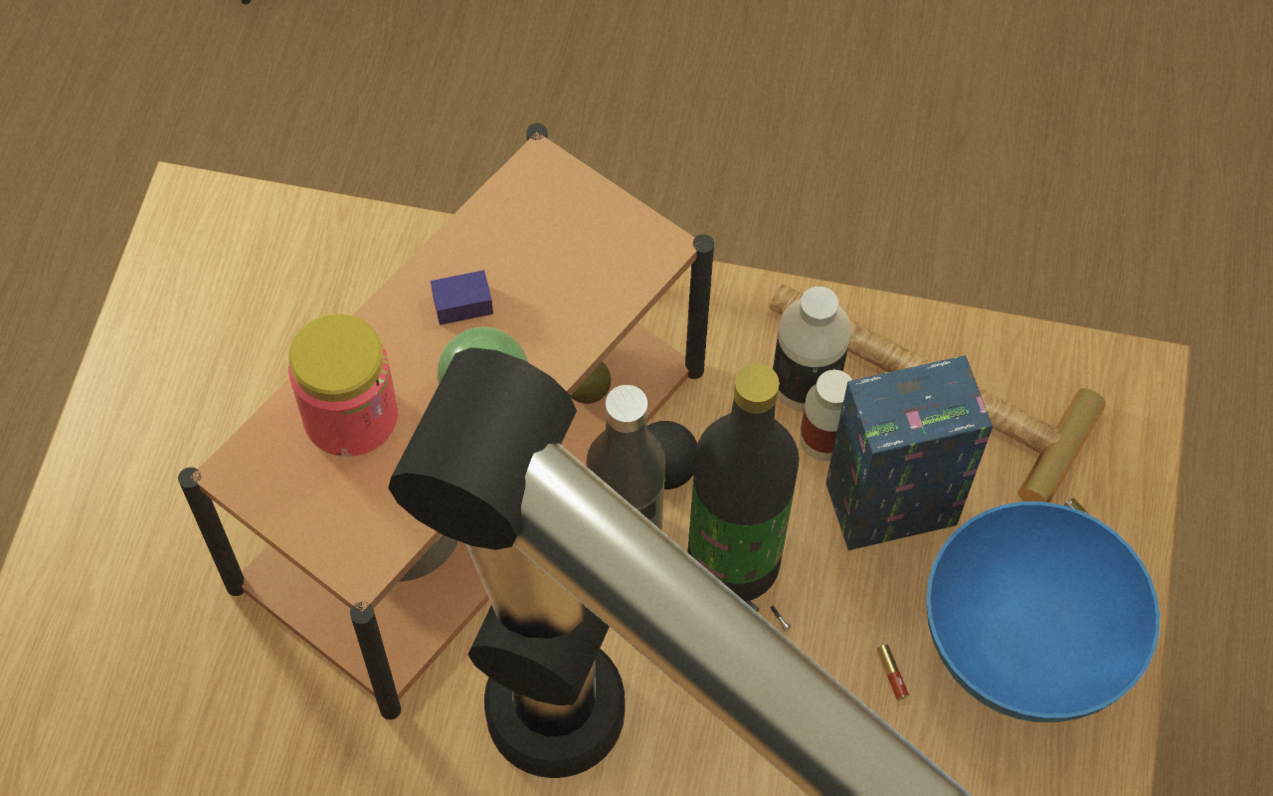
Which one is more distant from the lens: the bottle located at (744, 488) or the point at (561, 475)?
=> The bottle located at (744, 488)
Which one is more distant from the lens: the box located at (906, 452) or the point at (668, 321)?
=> The point at (668, 321)
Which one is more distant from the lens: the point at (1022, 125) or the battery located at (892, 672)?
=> The point at (1022, 125)
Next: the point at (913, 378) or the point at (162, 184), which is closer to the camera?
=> The point at (913, 378)
